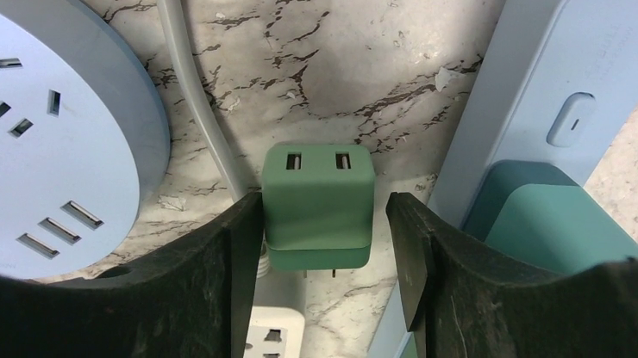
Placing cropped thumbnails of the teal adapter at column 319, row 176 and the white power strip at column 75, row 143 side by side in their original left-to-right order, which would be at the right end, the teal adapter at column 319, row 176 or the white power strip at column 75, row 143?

The teal adapter

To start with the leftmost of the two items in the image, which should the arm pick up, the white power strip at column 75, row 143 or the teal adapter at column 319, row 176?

The white power strip

